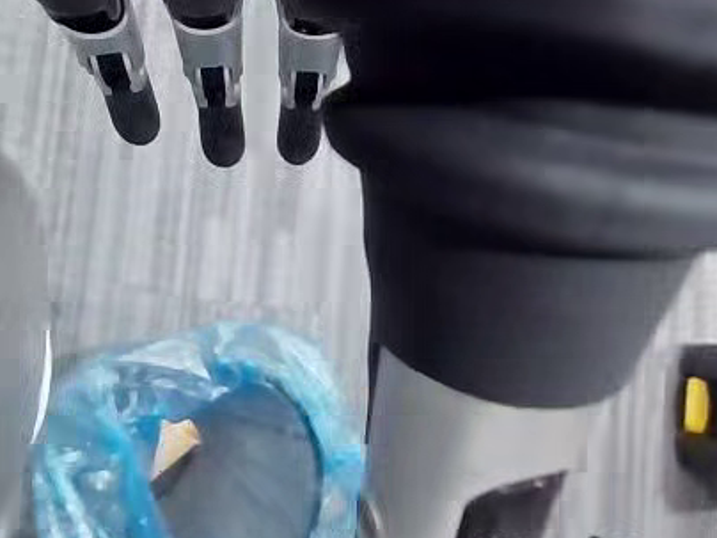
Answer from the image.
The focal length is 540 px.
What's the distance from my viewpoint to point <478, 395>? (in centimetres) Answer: 6.6 cm.
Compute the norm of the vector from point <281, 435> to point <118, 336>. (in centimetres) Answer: 24.4 cm.
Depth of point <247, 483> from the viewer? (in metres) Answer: 0.527 m.
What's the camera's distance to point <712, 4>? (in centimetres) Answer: 4.3 cm.
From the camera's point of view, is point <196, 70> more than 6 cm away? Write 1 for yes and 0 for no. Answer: 1
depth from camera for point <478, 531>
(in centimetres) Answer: 8.2 cm.
